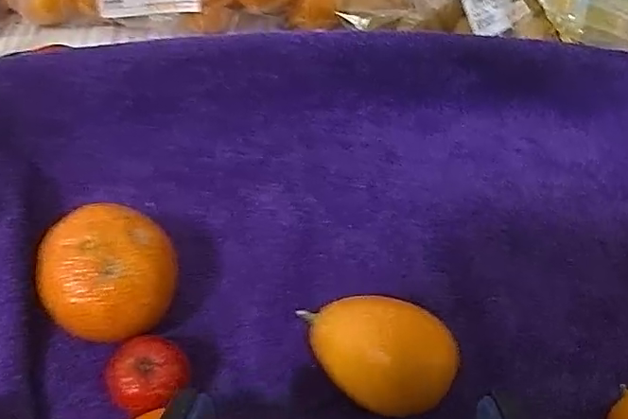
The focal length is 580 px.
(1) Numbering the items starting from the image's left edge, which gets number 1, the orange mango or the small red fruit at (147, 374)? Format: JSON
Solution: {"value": "the small red fruit"}
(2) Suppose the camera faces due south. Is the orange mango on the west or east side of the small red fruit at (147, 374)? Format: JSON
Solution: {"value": "west"}
